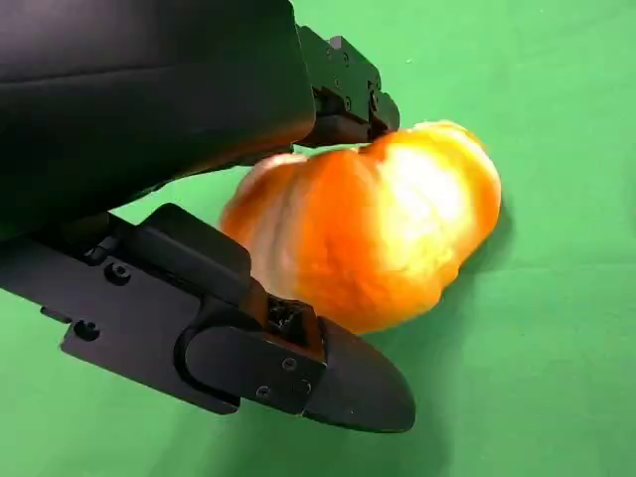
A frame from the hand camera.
> Estimate how far from the lens the point at 460,196 is. Report lengths in centimetres. Answer in a sentence.
It's 13.2 centimeters away.
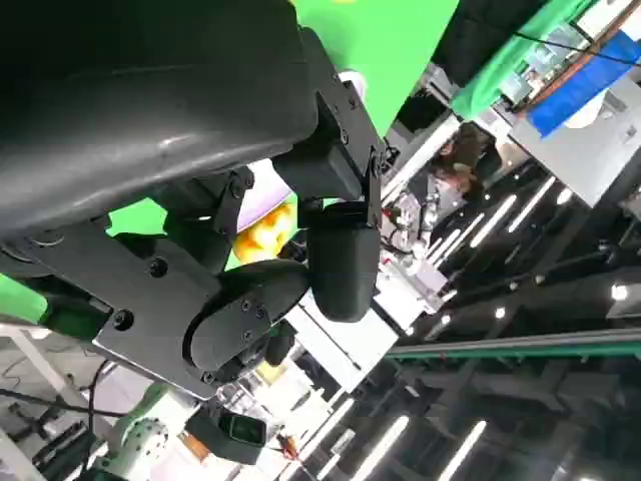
> Estimate how far from the lens the point at 438,70 is. Report lengths in centimetres. Answer in a sentence.
It's 104.3 centimeters away.
